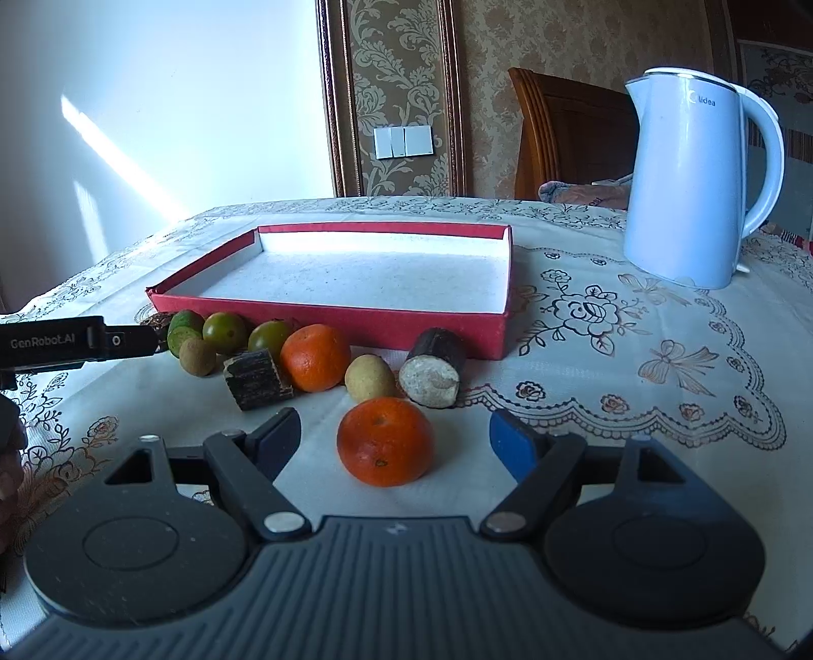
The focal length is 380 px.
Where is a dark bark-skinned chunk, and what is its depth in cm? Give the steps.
Location: (256, 378)
Endpoints: (244, 352), (269, 405)
Apparent span = √((269 − 244)² + (405 − 352)²) = 59 px
Real span ≈ 3.4 cm
Distance from the camera = focal length × real span / apparent span = 380 × 3.4 / 59 = 21.9 cm
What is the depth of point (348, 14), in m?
0.78
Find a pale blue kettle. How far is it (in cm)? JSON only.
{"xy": [696, 177], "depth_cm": 27.1}
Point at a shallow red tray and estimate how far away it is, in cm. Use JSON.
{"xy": [478, 333], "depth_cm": 23.0}
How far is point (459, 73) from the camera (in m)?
0.97
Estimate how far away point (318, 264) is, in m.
0.41
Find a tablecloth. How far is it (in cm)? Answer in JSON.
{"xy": [634, 366], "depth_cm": 21.6}
